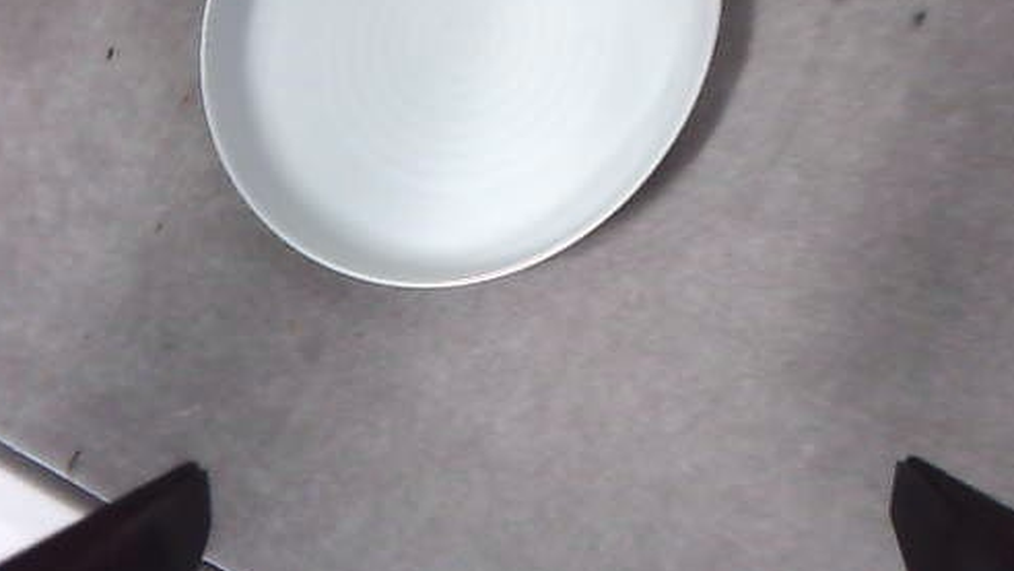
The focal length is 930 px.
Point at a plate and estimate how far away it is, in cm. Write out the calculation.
Location: (462, 11)
Opposite edges: (203, 30), (716, 30)
Span in the image = 716 − 203 = 513 px
Physical span ≈ 18.3 cm
Distance from the camera = focal length × physical span / span in the image = 930 × 18.3 / 513 = 33.2 cm
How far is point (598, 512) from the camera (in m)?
0.290
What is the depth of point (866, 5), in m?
0.293
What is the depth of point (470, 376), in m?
0.309
